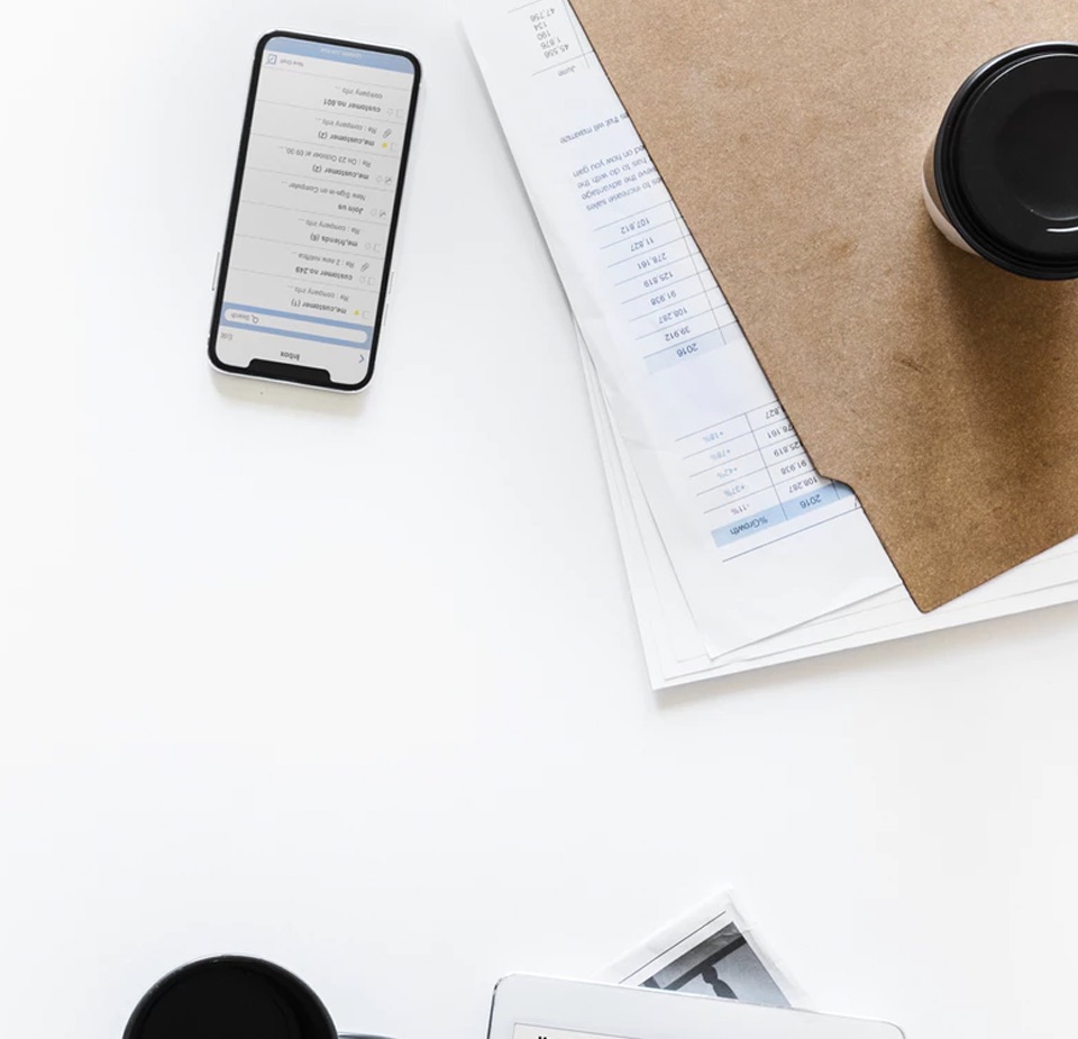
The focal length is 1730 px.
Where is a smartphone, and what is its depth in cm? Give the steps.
Position in the image: (314, 211)
Edge pixels: (288, 380), (341, 43)
Span in pixels = √((341 - 288)² + (380 - 43)²) = 341 px
True span ≈ 13.9 cm
Depth = focal length · true span / span in pixels = 1730 · 13.9 / 341 = 70.5 cm
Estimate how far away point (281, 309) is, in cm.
70.8
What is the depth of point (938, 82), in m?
0.694
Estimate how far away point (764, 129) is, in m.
0.697
